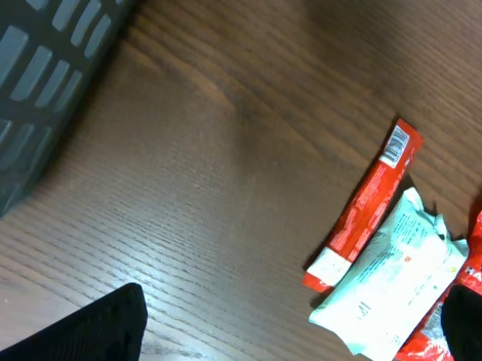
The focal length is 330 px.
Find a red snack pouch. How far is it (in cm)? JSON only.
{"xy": [356, 226], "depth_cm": 26.9}
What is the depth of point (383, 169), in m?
0.27
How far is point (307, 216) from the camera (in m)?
0.27
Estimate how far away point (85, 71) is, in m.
0.20
